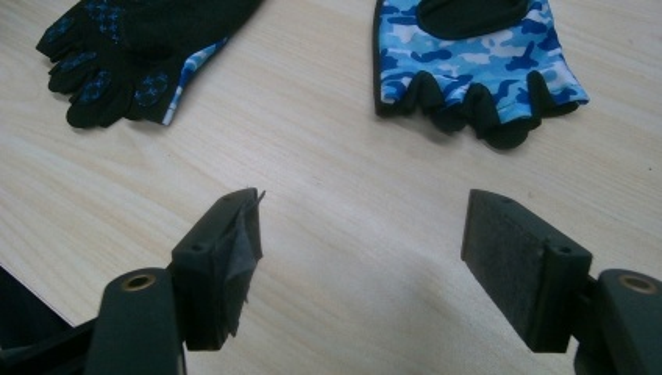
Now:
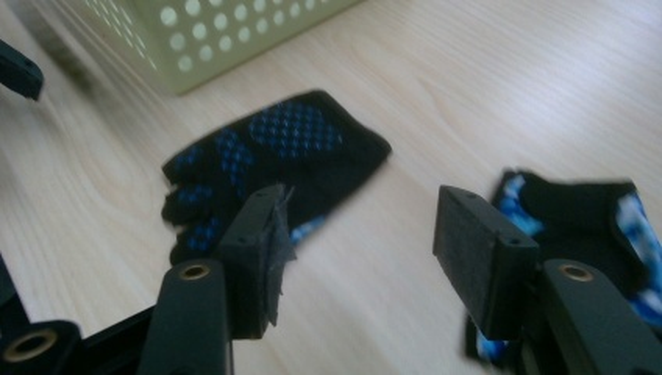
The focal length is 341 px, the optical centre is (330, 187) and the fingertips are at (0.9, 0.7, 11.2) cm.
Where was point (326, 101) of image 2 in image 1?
out of view
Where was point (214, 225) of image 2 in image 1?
[103, 75]
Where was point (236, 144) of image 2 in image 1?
[109, 6]
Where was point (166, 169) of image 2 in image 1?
[40, 46]
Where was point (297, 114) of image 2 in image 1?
out of view
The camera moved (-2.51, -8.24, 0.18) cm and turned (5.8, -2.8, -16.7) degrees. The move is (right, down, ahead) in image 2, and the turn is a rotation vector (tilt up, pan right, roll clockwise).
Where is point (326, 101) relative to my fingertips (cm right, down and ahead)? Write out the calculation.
Same point in image 1: out of view, so can't triangulate
Estimated depth ≈ 21.5 cm
Right of the camera = (x - centre x) * depth / focal length = (326 - 330) * 21.5 / 341 = -0.3 cm
Down from the camera = (y - centre y) * depth / focal length = (101 - 187) * 21.5 / 341 = -5.4 cm
From the fingertips = (right, down, depth) - fingertips = (-0.3, -5.4, 21.5) - (0.9, 0.7, 11.2) = (-1.2, -6.1, 10.3) cm
Is that point where the fingertips would close? no
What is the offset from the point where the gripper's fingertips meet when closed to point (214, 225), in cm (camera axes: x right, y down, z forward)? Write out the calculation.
Same point in image 1: (103, 75)
Lens distortion: small
With the camera's turn undone = (103, 75) rotated by (-5.8, 2.8, 16.7) degrees = (167, 60)
Disparity in y = 60 - 225 = -165 px
Pixels from centre = 60 - 187 = -127 px
Depth = (focal length * move down - pixels from centre * move ahead) / disparity = (341 * (-8.24) - (-127) * 0.18) / (-165) = (-2809.84 - (-22.86)) / (-165) = -2786.98 / (-165) = 16.9 cm
Right of the camera = (x - centre x) * depth / focal length = (214 - 330) * 16.9 / 341 = -5.7 cm
Down from the camera = (y - centre y) * depth / focal length = (225 - 187) * 16.9 / 341 = 1.9 cm
From the fingertips = (right, down, depth) - fingertips = (-5.7, 1.9, 16.9) - (0.9, 0.7, 11.2) = (-6.6, 1.2, 5.7) cm
Is that point where the fingertips would close? no
